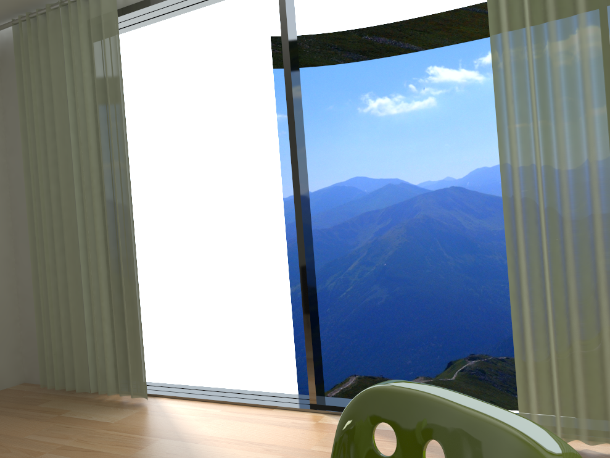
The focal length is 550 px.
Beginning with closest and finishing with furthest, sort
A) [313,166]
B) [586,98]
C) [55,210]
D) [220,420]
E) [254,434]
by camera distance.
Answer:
[586,98]
[254,434]
[220,420]
[55,210]
[313,166]

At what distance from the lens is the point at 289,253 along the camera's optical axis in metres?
9.11

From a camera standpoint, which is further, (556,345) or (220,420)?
(220,420)

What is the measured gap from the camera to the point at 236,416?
2.97 m

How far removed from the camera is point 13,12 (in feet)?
12.4

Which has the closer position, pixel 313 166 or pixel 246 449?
pixel 246 449

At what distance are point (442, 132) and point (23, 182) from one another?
6.44 metres

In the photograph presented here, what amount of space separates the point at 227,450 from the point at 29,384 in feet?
7.39

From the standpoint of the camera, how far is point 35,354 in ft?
13.2

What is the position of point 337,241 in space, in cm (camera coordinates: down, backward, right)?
(20, -917, 54)

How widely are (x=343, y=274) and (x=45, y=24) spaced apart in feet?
20.9

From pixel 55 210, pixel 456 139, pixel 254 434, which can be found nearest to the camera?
pixel 254 434

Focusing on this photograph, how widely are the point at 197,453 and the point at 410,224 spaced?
6.86 m

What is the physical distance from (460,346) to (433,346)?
42cm

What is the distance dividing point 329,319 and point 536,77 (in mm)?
7273

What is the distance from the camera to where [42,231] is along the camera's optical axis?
370 cm

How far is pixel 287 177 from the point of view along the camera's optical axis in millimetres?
9127

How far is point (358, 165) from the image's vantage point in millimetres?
9106

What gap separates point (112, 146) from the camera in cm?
337

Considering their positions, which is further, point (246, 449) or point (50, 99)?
point (50, 99)

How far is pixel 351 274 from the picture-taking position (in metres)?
9.15

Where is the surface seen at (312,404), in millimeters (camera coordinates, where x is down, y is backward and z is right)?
(961, -2995, 41)

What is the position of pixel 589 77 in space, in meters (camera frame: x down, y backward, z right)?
(-0.60, -2.17, 1.12)
